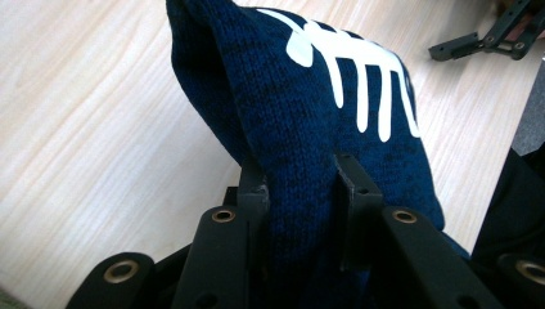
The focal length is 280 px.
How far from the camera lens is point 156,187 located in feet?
0.771

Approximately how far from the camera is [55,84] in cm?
24.2

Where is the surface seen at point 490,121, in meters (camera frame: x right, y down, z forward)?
(0.224, -0.034, 0.285)

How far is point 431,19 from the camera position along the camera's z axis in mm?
302

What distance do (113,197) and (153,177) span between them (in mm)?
35

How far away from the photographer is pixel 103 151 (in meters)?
0.236

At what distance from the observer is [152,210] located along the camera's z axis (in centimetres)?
23.1

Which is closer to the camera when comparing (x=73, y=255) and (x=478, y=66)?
(x=73, y=255)

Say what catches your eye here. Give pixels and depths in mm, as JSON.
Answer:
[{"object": "knit", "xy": [302, 129], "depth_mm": 84}]

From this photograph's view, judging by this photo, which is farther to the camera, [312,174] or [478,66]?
[478,66]

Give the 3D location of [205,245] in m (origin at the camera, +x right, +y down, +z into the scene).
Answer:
(-0.015, 0.020, 0.061)

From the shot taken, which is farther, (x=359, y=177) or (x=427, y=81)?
(x=427, y=81)

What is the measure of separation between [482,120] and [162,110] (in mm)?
316

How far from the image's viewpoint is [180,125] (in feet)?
0.811

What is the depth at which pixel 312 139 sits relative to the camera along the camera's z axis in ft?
0.277

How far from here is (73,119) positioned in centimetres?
23.8

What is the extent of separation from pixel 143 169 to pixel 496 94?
1.178 feet

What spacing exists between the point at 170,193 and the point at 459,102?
0.296 m
